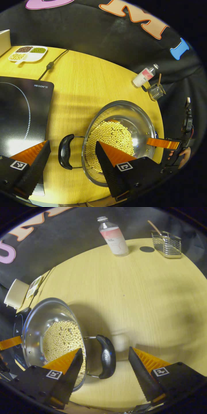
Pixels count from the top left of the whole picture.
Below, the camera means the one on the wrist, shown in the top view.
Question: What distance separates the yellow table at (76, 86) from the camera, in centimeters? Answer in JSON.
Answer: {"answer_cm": 28.6}

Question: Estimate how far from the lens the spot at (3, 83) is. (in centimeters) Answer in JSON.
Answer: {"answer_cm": 11.4}

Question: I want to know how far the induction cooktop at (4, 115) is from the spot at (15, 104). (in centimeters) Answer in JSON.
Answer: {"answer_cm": 3.6}

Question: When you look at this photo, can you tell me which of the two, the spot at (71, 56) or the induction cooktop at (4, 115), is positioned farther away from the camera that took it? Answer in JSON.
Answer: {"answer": "spot at (71, 56)"}

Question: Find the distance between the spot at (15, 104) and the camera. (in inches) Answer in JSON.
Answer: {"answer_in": 4.7}

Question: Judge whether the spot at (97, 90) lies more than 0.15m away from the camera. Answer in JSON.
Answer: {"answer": true}

